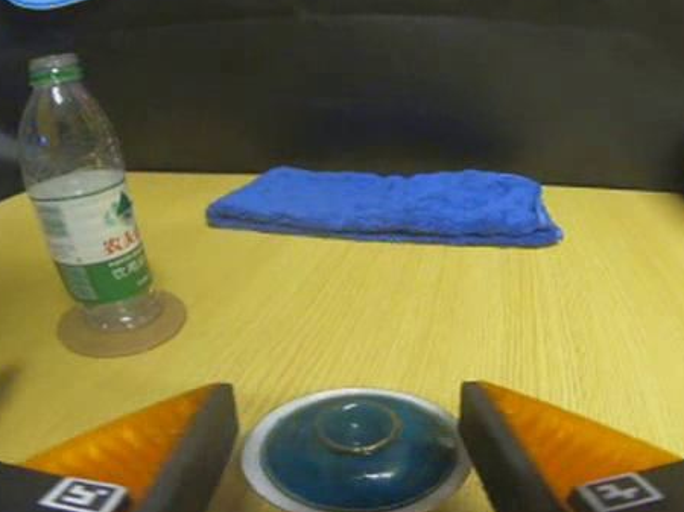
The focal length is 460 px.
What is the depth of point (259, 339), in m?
0.273
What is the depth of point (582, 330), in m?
0.260
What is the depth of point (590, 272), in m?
0.325
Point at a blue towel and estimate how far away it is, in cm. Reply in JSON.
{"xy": [440, 208], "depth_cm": 42.1}
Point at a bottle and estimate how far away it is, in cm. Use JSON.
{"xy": [69, 143], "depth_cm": 21.6}
